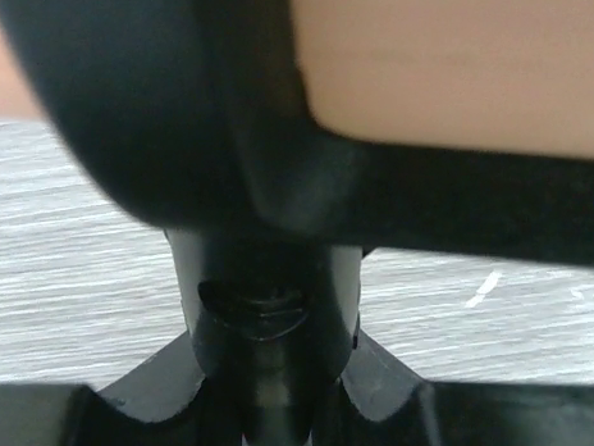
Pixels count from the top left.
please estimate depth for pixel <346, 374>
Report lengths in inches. Maybe 3.3 inches.
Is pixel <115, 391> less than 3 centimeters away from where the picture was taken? No
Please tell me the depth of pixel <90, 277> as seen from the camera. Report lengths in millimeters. The depth is 265 millimeters.
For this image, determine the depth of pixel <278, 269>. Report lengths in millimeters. It's about 72 millimeters away.
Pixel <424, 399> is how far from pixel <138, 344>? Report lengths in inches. That's roughly 8.9 inches.
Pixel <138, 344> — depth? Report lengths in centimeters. Its depth is about 24.5 centimeters.
